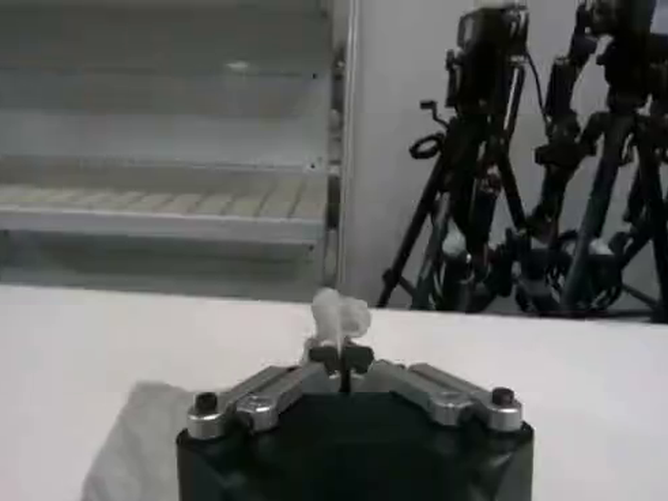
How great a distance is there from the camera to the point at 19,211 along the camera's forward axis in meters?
0.755

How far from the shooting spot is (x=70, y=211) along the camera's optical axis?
2.466 ft

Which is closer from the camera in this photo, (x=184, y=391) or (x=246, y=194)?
(x=184, y=391)

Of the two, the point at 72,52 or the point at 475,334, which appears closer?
the point at 475,334

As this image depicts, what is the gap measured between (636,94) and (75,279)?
4.269 ft

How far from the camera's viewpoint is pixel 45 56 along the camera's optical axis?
3.321ft

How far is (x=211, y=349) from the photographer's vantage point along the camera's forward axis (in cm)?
29.4

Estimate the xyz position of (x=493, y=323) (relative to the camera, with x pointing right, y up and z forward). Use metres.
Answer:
(0.119, -0.055, 0.337)

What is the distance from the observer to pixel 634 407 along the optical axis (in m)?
0.255

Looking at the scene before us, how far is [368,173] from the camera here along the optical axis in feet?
3.835

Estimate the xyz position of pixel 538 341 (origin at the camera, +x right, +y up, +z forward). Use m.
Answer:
(0.144, -0.064, 0.317)

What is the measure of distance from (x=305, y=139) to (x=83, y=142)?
0.537 meters

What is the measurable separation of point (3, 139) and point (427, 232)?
3.437 ft

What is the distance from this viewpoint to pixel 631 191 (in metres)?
0.947

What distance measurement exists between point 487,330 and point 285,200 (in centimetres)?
58.1

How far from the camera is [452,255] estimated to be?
2.652 ft

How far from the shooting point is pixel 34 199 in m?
0.815

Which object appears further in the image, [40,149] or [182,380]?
[40,149]

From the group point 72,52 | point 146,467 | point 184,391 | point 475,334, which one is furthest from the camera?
point 72,52

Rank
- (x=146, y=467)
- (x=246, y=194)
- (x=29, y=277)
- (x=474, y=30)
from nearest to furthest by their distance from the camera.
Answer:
(x=146, y=467), (x=474, y=30), (x=246, y=194), (x=29, y=277)

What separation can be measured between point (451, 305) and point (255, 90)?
63.0 cm

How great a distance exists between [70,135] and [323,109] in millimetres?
612

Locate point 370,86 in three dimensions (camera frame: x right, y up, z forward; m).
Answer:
(0.091, 0.403, 1.118)
